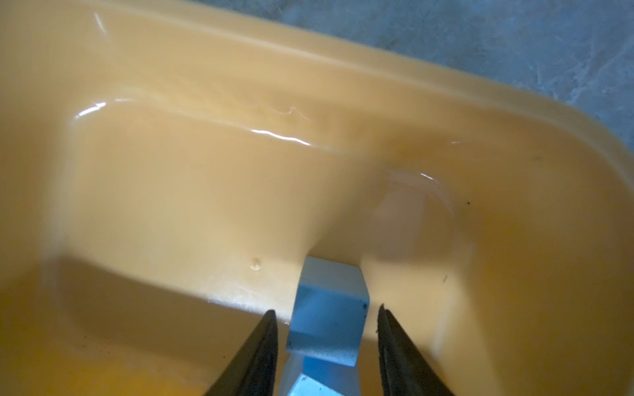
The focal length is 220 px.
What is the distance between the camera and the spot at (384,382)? 8.8 cm
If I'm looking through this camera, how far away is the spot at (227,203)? 12.1 cm
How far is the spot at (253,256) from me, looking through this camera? 12.3 cm
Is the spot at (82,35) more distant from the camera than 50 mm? yes
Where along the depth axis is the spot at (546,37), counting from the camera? 11.7 cm
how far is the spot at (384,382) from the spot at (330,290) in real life 4.0 cm
